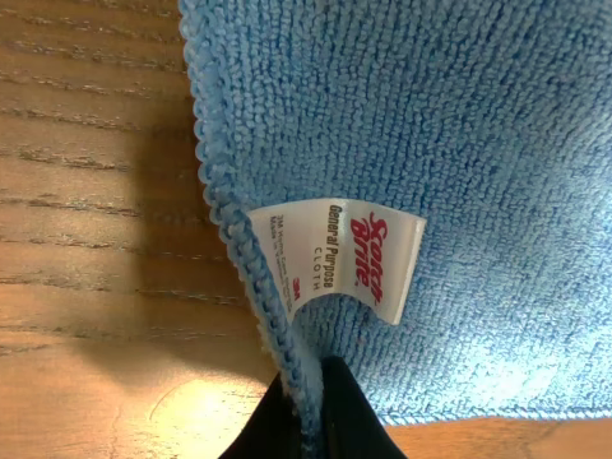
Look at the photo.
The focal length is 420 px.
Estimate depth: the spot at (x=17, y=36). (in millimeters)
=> 65 millimeters
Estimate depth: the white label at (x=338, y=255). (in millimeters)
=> 84 millimeters
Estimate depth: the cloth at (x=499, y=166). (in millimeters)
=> 83 millimeters
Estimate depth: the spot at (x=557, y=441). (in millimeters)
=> 117 millimeters
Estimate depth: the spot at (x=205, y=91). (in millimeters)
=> 70 millimeters
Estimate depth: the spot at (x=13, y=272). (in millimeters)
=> 78 millimeters
